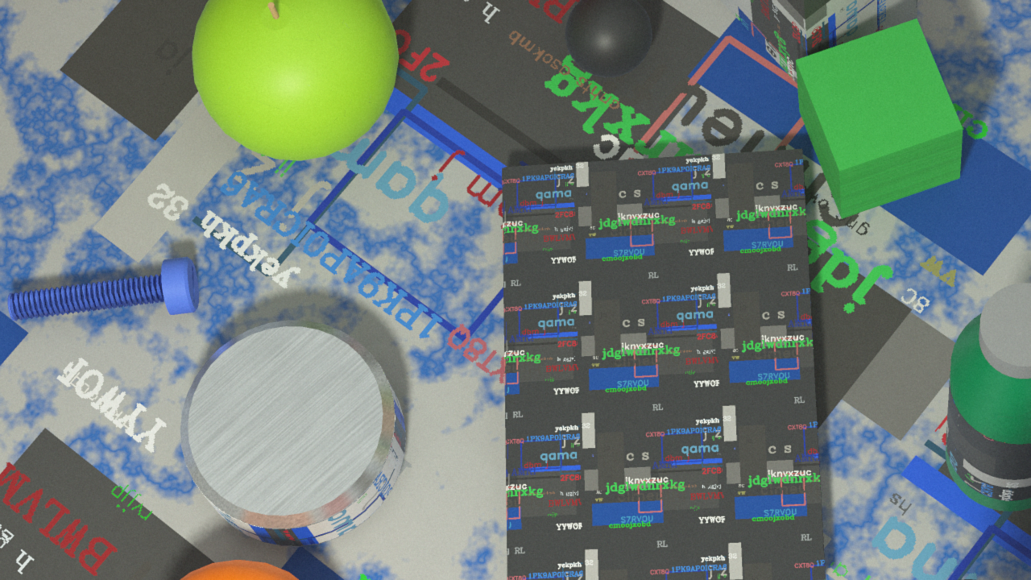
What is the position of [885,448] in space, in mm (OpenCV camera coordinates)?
(144, 62, 1098)

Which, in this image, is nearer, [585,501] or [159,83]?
[585,501]

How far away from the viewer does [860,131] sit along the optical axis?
1091 mm

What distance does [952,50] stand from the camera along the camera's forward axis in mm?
1153

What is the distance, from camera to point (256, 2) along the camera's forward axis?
111.4 centimetres

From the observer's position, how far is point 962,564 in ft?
3.540

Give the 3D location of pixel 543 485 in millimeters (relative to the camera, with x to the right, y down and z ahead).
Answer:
(11, 76, 1095)

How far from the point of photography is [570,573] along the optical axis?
3.548ft

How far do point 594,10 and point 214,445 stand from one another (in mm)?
232

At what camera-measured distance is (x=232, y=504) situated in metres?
1.087

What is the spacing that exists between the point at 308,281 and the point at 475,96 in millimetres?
105

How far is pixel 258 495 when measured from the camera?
1087 mm

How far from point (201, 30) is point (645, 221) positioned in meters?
0.193

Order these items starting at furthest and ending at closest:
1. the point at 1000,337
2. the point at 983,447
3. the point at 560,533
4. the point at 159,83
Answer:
the point at 159,83 → the point at 560,533 → the point at 983,447 → the point at 1000,337

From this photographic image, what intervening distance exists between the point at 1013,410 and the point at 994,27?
230 millimetres

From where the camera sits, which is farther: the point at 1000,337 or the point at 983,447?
the point at 983,447

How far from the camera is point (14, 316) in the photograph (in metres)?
1.151

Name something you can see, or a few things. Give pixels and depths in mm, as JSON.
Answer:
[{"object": "block", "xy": [879, 118], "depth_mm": 1092}, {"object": "can", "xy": [293, 432], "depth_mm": 1094}]
